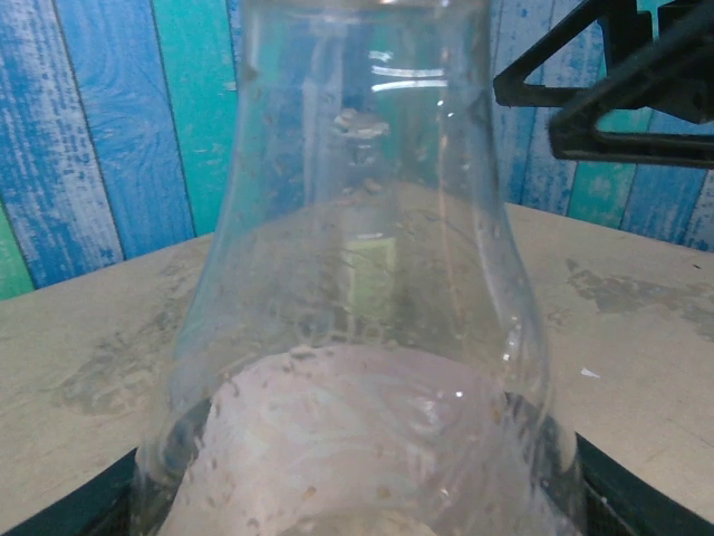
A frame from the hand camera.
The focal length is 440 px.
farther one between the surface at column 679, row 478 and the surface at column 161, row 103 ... The surface at column 161, row 103.
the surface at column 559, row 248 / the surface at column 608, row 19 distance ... 37.7 cm.
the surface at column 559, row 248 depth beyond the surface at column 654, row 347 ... 17.8 cm.
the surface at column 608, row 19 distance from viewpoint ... 21.5 cm.
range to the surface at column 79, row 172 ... 46.7 cm.
